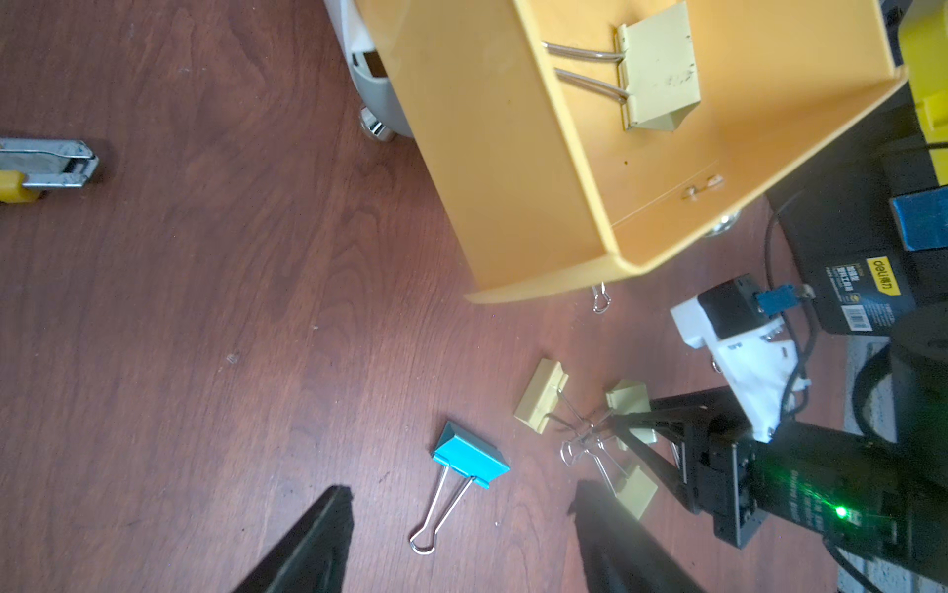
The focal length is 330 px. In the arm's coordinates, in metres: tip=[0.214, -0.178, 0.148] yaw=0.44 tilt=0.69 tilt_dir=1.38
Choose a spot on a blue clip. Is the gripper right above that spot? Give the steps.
Blue clip: pixel (462, 451)
Spot straight below the gripper: (375, 399)
Error right in the picture ≈ 0.058 m
Error up in the picture ≈ -0.036 m
Picture right, in the arm's axes = (cos(yaw), sin(yaw)) = (cos(0.44), sin(0.44)) = (0.905, 0.426)
Picture up, in the arm's axes = (-sin(yaw), cos(yaw)) = (-0.426, 0.905)
Move = error right * picture right + error up * picture up = 0.058 * (0.905, 0.426) + (-0.036) * (-0.426, 0.905) = (0.068, -0.008) m
Goal = tip + move = (0.214, -0.178) + (0.068, -0.008) = (0.282, -0.186) m
Length of the move = sqrt(0.068^2 + (-0.008)^2) = 0.068 m
Lined up (within 0.02 m)? 0.068 >= 0.02, so no
